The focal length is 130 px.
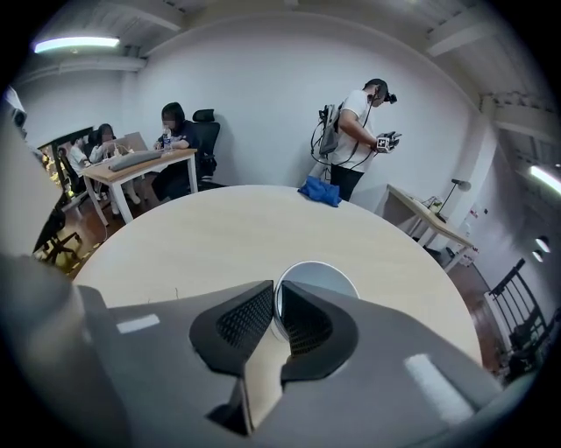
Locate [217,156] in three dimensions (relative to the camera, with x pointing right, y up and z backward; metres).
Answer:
(-0.862, 0.889, -1.571)

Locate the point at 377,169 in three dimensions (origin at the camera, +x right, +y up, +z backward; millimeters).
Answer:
(1081, 602, -1257)

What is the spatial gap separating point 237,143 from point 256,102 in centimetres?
52.3

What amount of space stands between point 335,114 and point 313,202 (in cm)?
81.8

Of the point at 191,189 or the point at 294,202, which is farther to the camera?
the point at 191,189

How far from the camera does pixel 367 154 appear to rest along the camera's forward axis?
2.349 ft

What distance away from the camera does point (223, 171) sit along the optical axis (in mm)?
1677

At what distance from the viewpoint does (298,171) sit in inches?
58.95

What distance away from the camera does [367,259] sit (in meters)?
0.237

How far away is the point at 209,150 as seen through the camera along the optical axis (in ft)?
4.544

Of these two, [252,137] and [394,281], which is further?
[252,137]

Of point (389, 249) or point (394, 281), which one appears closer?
point (394, 281)

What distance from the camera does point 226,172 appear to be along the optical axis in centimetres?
167.6

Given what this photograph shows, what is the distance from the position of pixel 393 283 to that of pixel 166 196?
171.2 cm

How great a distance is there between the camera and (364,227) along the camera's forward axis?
33.7 cm

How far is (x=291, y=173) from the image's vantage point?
1.527 m

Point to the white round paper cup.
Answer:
(320, 278)

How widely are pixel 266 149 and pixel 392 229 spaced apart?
147.8cm
